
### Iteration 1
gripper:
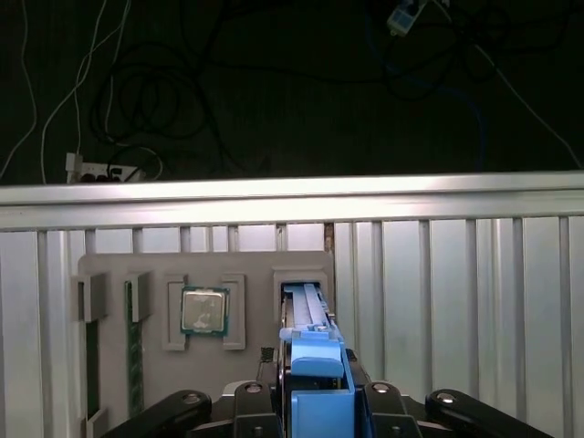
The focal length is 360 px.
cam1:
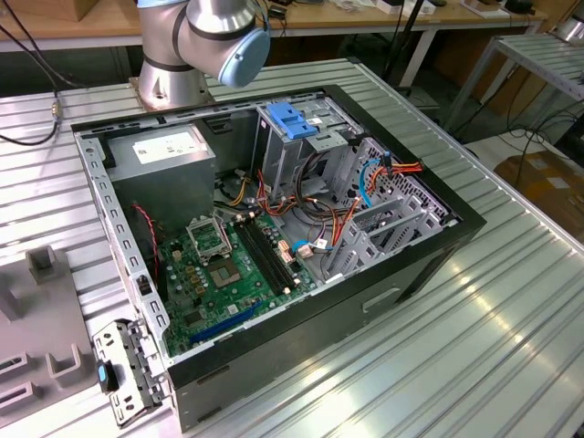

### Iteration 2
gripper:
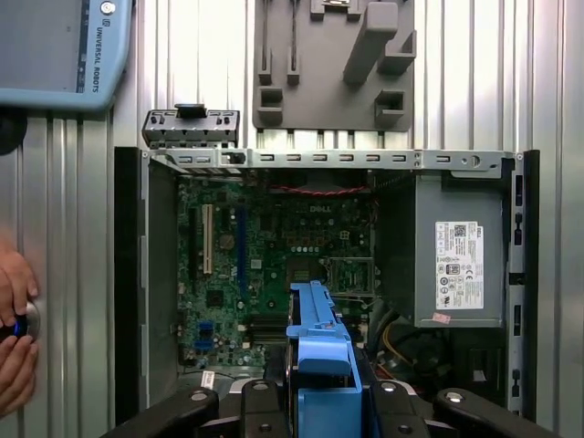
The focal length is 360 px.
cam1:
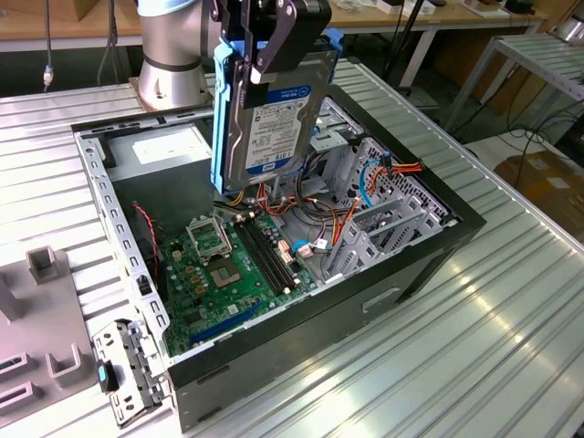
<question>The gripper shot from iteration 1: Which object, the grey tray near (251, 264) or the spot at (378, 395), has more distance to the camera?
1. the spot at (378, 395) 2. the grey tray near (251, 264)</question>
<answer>2</answer>
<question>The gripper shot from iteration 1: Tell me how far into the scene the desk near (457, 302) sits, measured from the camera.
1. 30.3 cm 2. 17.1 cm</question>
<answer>1</answer>
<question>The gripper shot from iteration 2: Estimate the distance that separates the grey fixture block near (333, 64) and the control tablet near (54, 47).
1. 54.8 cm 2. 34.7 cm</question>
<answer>2</answer>
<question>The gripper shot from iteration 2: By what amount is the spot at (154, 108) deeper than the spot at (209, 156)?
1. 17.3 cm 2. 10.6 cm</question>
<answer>1</answer>
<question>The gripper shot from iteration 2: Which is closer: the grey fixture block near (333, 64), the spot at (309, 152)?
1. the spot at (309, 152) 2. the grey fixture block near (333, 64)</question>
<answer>1</answer>
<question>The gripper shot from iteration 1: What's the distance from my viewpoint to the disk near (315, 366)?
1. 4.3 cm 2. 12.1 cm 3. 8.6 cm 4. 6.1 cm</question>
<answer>2</answer>
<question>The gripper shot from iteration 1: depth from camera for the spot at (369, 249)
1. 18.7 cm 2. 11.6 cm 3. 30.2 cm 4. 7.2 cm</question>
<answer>3</answer>
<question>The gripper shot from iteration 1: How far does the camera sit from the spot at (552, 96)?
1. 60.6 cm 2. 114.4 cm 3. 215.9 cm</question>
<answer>2</answer>
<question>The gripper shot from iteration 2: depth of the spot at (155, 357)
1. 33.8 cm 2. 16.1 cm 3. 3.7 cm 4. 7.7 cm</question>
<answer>1</answer>
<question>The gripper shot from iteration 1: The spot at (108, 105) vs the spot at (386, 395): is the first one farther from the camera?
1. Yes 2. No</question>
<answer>1</answer>
